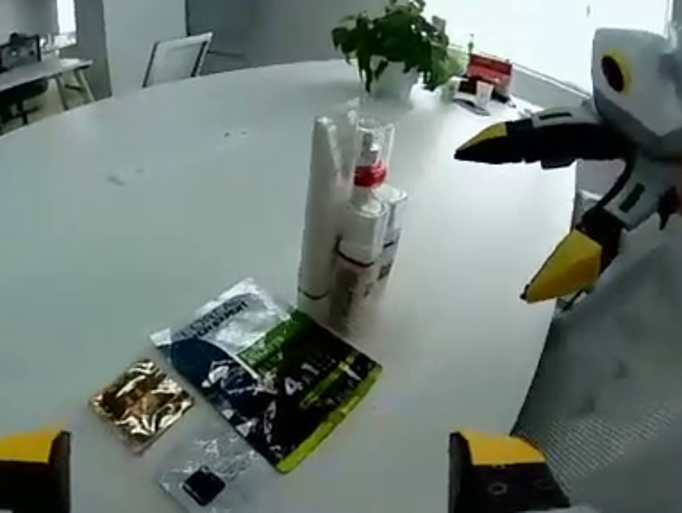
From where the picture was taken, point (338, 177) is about 251 mm away.
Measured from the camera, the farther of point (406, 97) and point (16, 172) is point (406, 97).
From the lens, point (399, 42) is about 939 mm away.
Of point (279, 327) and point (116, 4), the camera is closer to point (279, 327).
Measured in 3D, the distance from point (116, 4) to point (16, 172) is 2371 mm.
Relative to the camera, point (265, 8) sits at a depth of 2638 mm.
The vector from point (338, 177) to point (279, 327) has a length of 141 mm.
